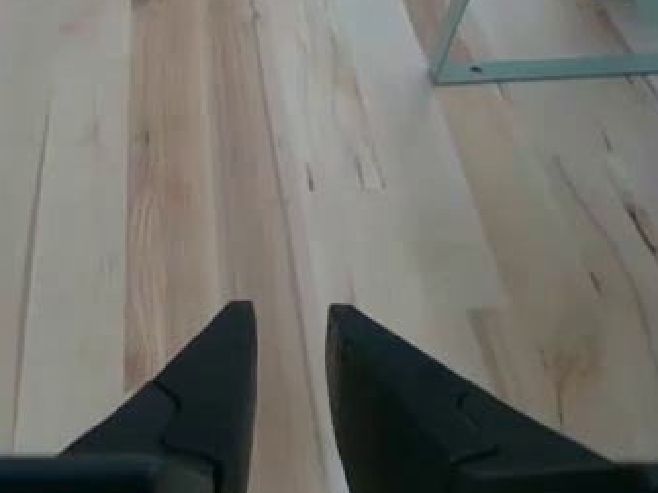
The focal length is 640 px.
Range to the surface at (x=253, y=59)? 14.5 inches.
Range to the surface at (x=222, y=259)? 11.7 inches.
Range to the surface at (x=34, y=44)? 13.8 inches.
Range to the surface at (x=10, y=83)? 13.1 inches.
Range to the surface at (x=314, y=407)? 10.5 inches.
